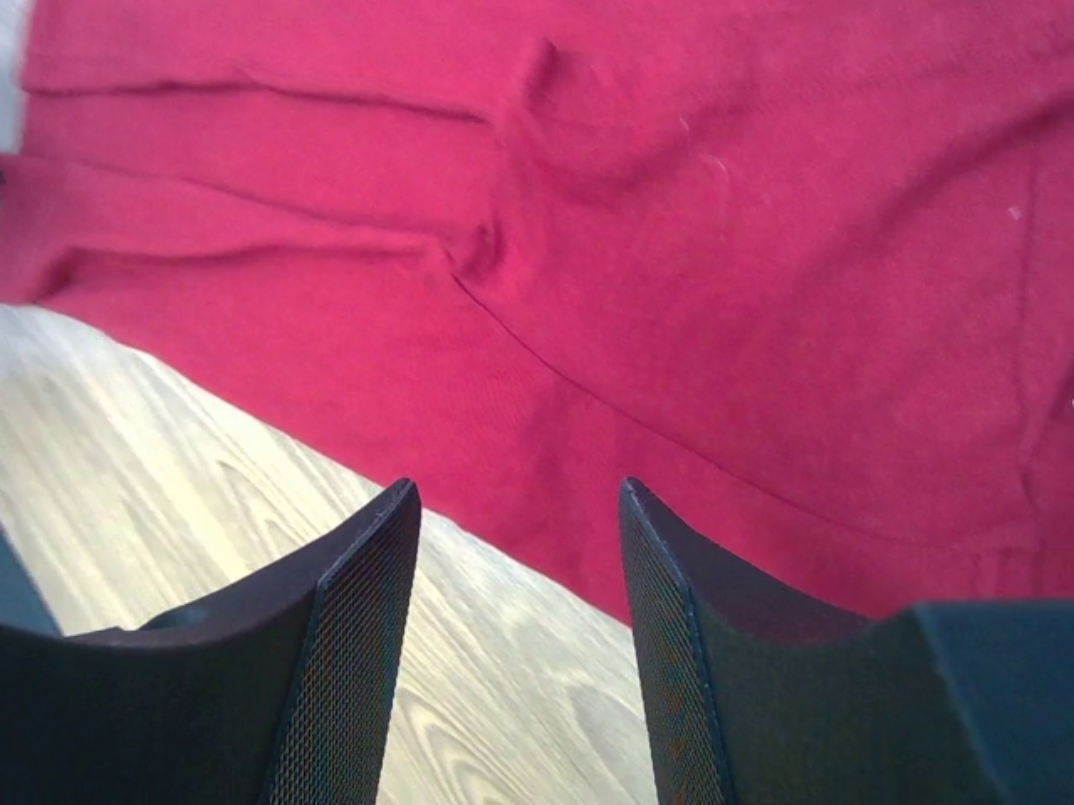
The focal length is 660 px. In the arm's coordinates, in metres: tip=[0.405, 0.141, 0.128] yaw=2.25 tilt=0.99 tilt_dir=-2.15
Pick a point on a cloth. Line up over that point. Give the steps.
Cloth: pixel (521, 252)
Spot straight below the gripper: (647, 470)
Gap right in the picture: about -0.048 m
Gap up in the picture: about 0.087 m
Picture right, in the arm's axes = (cos(yaw), sin(yaw)) = (cos(2.25), sin(2.25)) = (-0.628, 0.778)
Picture up, in the arm's axes = (-sin(yaw), cos(yaw)) = (-0.778, -0.628)
Move = gap right * picture right + gap up * picture up = -0.048 * (-0.628, 0.778) + 0.087 * (-0.778, -0.628) = (-0.038, -0.092) m
Target = tip + move = (0.405, 0.141) + (-0.038, -0.092) = (0.367, 0.049) m
Distance to move = sqrt((-0.038)^2 + (-0.092)^2) = 0.100 m
Lined up before the move (within 0.02 m)? 0.100 >= 0.02, so no
